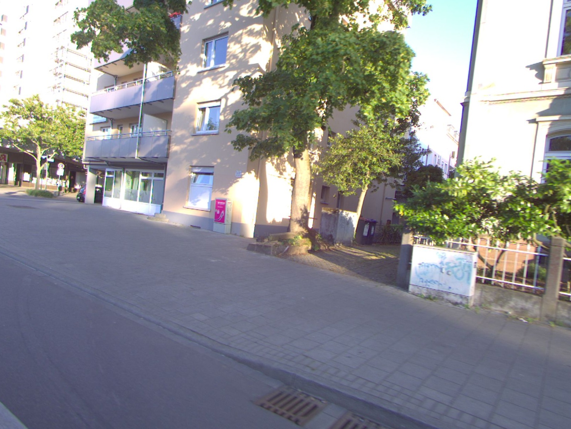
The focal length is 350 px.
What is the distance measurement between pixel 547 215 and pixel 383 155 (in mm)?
6820

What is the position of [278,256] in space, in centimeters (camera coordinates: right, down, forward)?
(-19, 113, 980)

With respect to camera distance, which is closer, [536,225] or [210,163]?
[536,225]

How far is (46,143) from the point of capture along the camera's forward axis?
3700 cm

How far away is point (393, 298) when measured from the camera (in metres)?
6.41

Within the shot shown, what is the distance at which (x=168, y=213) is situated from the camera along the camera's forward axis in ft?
56.5

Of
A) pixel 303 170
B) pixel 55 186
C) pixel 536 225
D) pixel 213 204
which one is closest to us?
pixel 536 225

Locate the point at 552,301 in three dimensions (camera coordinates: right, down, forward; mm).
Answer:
(4474, 1399, 5702)

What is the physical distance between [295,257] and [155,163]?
14.1 m

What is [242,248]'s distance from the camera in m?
10.5

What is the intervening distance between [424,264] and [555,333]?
226 centimetres

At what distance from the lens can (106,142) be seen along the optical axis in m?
21.5

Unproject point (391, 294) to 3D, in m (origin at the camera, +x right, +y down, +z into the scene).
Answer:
(2.08, 1.49, 6.78)

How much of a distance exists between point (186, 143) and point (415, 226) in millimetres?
12238

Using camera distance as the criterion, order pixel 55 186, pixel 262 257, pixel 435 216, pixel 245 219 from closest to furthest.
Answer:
pixel 435 216 < pixel 262 257 < pixel 245 219 < pixel 55 186

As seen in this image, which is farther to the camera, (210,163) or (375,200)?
(375,200)

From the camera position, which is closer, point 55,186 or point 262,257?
point 262,257

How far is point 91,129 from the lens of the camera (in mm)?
26764

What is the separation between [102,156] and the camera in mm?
21727

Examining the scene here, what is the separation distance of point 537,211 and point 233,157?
10892 millimetres

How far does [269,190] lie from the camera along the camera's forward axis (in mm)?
14917

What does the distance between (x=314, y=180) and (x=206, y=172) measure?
5.22m

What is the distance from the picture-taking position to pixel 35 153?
40351 millimetres
